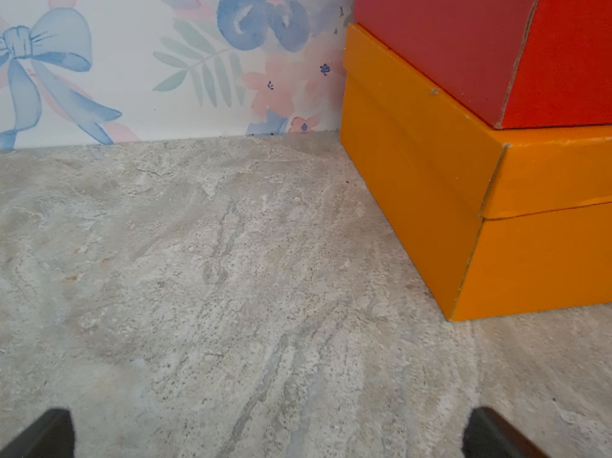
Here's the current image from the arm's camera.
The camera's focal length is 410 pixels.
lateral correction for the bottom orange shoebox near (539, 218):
right
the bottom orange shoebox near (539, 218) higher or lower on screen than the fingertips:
higher
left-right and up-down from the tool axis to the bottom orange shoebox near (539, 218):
right by 14.0 centimetres and down by 2.1 centimetres
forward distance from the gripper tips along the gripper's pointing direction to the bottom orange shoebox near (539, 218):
12.4 centimetres
